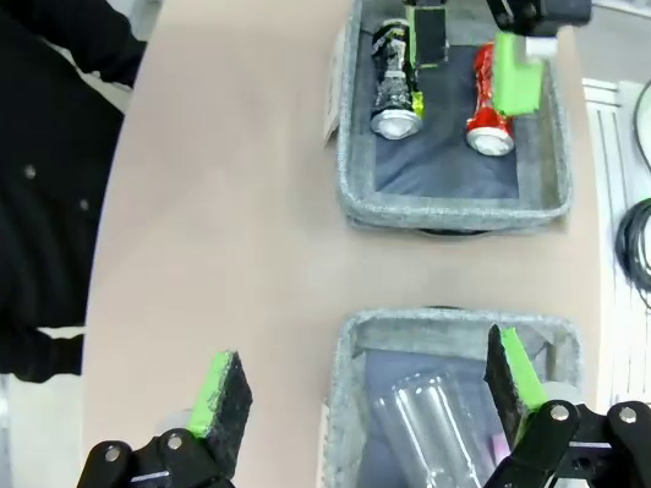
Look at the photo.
[request] What's the range from the camera to the point at (247, 141)? (Unit: metres)
[reply] 0.500 m.
[request] Compute the depth of the point at (86, 135) in camera coordinates. (Unit: metres)
[reply] 0.520 m.
[request] Using depth, how far is the point at (115, 456) from the point at (580, 428)? (Unit: metres)
[reply] 0.113 m.
